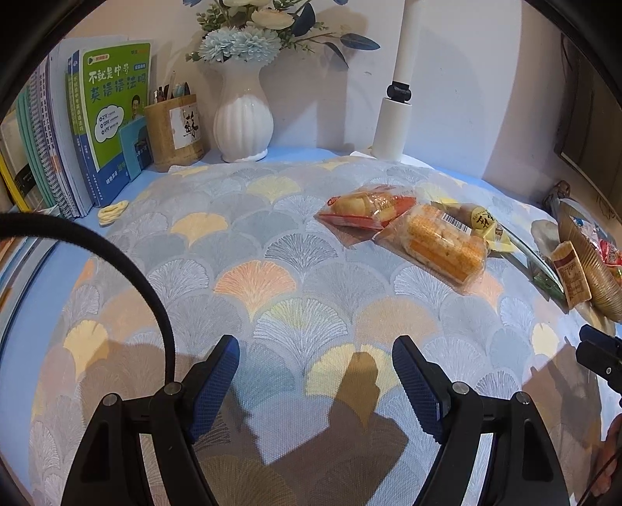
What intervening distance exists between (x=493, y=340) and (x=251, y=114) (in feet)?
1.220

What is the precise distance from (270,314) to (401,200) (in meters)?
0.146

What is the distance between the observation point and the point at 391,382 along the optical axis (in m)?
0.121

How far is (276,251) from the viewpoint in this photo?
0.185m

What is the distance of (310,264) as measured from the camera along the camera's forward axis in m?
0.178

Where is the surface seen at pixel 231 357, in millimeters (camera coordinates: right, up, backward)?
(-38, -39, -104)

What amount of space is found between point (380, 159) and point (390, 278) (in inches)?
9.70

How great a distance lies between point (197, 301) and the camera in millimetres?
148

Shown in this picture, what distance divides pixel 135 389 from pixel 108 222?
0.726 ft

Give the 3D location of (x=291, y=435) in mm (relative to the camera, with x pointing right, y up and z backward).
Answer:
(-10, -80, -100)

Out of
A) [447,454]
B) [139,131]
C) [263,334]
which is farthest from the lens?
[139,131]

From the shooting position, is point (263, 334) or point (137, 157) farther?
point (137, 157)

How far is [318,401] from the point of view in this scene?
0.370 ft

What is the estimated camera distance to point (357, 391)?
0.385 ft

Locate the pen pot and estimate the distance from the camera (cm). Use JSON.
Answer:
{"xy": [175, 132], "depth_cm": 27.6}

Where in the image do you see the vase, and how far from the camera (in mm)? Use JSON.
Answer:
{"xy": [243, 117], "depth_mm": 266}

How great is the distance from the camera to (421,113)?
1.047ft

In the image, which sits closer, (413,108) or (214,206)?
(214,206)

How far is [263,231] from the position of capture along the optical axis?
199mm
